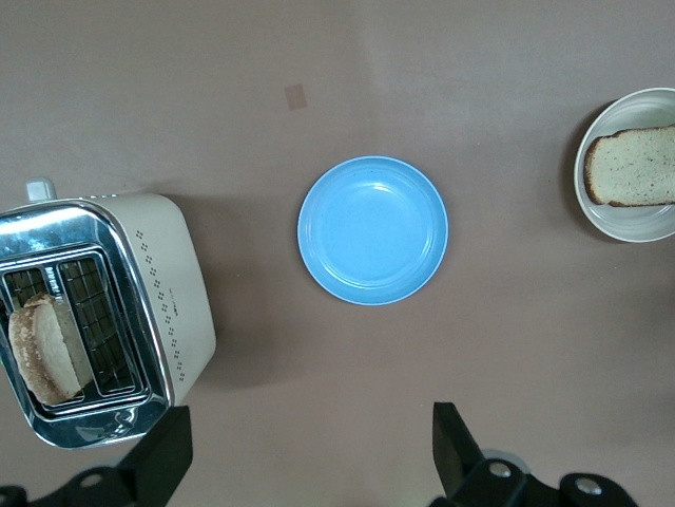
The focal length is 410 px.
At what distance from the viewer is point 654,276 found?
58.6cm

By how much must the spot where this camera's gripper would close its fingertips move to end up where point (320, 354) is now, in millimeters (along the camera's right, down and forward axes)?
(-20, 78, 433)

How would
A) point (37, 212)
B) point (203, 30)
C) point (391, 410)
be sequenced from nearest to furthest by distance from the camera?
point (37, 212)
point (203, 30)
point (391, 410)

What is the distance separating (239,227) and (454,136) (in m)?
0.313

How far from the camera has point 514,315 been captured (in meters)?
0.593

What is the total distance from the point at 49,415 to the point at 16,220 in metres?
0.198

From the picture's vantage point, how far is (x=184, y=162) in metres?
0.540

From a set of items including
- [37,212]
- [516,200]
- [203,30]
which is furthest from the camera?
[516,200]

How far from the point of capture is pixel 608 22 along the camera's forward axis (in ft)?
1.706

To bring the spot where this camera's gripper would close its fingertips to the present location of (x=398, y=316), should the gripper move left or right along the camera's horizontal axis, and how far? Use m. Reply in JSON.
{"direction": "right", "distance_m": 0.093}

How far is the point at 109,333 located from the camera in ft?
1.375

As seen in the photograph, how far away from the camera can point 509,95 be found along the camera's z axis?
21.02 inches

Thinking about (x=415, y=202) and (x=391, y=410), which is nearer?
(x=415, y=202)

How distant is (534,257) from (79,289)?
56.1cm

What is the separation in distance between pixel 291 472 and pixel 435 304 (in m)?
0.346

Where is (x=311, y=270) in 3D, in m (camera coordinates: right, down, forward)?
(-0.039, 0.017, 0.550)

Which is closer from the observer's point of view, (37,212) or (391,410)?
(37,212)

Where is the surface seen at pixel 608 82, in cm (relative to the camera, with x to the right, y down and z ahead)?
(35.2, -23.0, 53.4)

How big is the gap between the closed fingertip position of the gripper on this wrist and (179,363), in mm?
327

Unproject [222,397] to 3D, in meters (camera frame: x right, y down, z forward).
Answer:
(-0.177, 0.208, 0.607)

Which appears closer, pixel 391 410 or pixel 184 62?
pixel 184 62

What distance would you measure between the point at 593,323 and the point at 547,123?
0.979ft

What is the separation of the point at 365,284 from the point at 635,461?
1.724ft

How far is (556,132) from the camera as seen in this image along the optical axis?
0.545m

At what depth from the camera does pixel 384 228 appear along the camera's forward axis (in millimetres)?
555

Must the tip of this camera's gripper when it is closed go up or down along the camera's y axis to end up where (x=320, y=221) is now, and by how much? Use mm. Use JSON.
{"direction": "up", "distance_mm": 111}

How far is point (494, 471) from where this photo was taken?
0.103 meters
